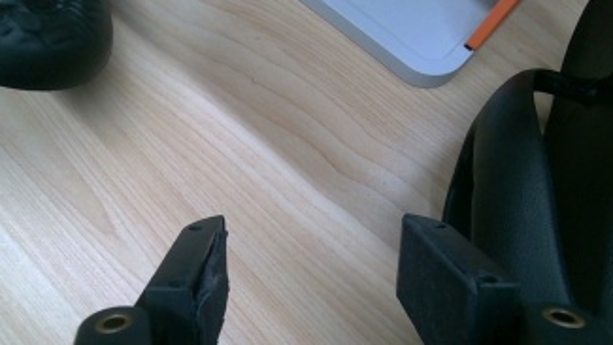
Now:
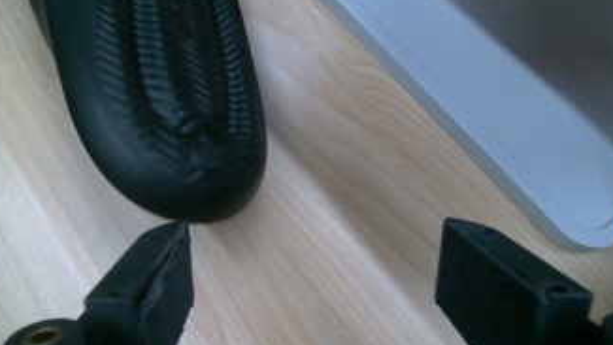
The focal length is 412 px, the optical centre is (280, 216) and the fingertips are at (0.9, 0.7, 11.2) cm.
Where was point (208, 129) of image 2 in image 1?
[30, 1]
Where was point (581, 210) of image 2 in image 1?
[424, 43]
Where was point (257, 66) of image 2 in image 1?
out of view
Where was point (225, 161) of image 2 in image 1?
[47, 24]
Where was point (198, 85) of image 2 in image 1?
out of view
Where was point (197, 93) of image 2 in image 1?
out of view
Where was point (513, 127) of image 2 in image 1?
out of view
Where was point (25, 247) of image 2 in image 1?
out of view
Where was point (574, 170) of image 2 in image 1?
[416, 11]
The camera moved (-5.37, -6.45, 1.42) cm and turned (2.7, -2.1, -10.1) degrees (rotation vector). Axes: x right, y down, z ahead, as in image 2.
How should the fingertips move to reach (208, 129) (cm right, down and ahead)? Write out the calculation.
Same point in image 1: (30, 1)
Lens distortion: small
Without the rotation = (30, 1) rotated by (-2.7, 2.1, 10.1) degrees = (94, -8)
Parallax in y = -8 - 129 = -137 px
Pixels from centre = -8 - 216 = -224 px
Depth = (focal length · move down - pixels from centre · move ahead) / parallax = (412 · (-6.45) - (-224) · 1.42) / (-137) = (-2657.4 - (-318.08)) / (-137) = -2339.32 / (-137) = 17.1 cm
Right of the camera = (x - centre x) · depth / focal length = (208 - 280) · 17.1 / 412 = -3.0 cm
Down from the camera = (y - centre y) · depth / focal length = (129 - 216) · 17.1 / 412 = -3.6 cm
Offset = (right, down, depth) - fingertips = (-3.0, -3.6, 17.1) - (0.9, 0.7, 11.2) = (-3.9, -4.3, 5.9) cm
Would the fingertips close on that exact spot? no
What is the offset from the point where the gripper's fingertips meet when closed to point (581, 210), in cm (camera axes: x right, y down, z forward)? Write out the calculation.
Same point in image 1: (424, 43)
Lens distortion: small
Without the rotation = (424, 43) rotated by (-2.7, 2.1, 10.1) degrees = (465, 92)
Parallax in y = 92 - 210 = -118 px
Pixels from centre = 92 - 216 = -124 px
Depth = (focal length · move down - pixels from centre · move ahead) / parallax = (412 · (-6.45) - (-124) · 1.42) / (-118) = (-2657.4 - (-176.08)) / (-118) = -2481.32 / (-118) = 21.0 cm
Right of the camera ≈ 15.6 cm
Down from the camera ≈ -0.3 cm
Offset = (right, down, depth) - fingertips = (15.6, -0.3, 21.0) - (0.9, 0.7, 11.2) = (14.7, -1.0, 9.8) cm
Would the fingertips close on that exact spot? no
